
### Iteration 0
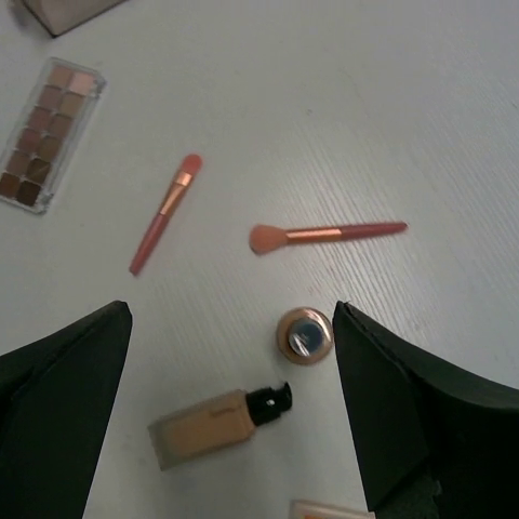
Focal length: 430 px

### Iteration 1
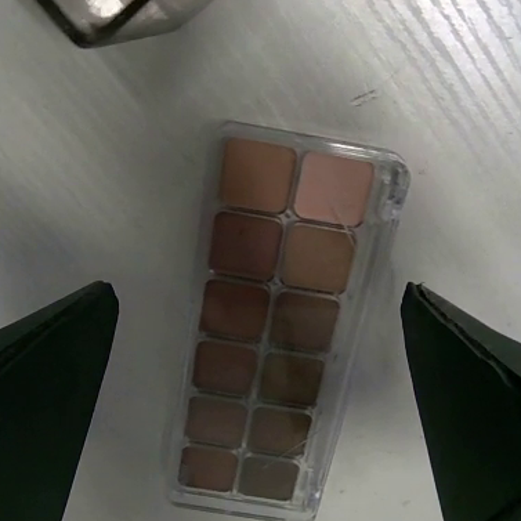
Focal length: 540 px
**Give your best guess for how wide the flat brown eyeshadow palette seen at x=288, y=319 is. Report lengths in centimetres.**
5.0

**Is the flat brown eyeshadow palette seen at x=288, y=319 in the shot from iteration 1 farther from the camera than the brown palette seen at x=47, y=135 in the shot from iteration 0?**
no

